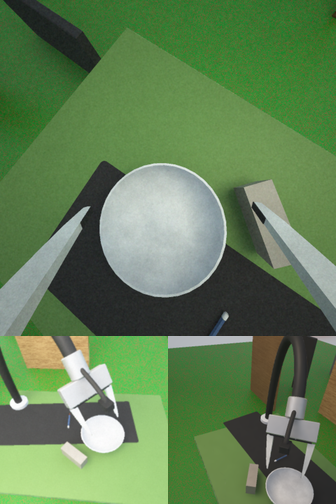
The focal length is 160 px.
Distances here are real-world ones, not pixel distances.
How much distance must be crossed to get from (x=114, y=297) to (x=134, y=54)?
0.450m

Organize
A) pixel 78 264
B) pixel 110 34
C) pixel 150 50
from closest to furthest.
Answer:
pixel 78 264 → pixel 150 50 → pixel 110 34

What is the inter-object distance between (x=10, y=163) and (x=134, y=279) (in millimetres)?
1387

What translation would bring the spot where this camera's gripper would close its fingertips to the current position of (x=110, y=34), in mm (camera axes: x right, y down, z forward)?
(-412, -981, 1048)

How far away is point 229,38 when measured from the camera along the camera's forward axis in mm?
1033

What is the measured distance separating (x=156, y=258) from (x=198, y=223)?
0.087m

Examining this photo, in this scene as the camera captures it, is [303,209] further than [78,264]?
No

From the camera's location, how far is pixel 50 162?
320 mm

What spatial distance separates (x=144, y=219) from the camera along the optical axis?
0.906 ft

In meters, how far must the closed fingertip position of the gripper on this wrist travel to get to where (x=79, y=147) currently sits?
0.279

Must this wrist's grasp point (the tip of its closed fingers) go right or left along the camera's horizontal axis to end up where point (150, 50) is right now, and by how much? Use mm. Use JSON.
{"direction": "left", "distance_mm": 37}

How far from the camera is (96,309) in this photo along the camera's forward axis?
0.889 feet

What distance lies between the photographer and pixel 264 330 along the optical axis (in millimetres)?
236

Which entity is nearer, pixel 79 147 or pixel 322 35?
pixel 79 147

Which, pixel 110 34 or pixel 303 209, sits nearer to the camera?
pixel 303 209

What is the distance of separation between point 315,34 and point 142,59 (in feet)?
4.167

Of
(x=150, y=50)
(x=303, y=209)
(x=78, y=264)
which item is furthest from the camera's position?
(x=150, y=50)

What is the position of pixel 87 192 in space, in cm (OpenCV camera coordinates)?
(-15.0, 4.5, 30.1)

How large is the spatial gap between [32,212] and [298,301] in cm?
47.1

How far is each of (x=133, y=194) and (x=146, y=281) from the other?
0.127m

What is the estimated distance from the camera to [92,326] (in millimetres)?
268

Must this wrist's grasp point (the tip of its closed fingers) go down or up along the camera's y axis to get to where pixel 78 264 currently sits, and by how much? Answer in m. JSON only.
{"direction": "down", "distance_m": 0.145}

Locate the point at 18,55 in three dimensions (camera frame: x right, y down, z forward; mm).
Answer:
(-1150, -864, 1241)

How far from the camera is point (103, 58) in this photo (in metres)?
0.336

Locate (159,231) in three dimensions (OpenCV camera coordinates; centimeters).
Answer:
(-1.4, 10.6, 27.0)

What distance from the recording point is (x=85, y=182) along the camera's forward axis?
11.97 inches

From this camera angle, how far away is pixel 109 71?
1.081ft
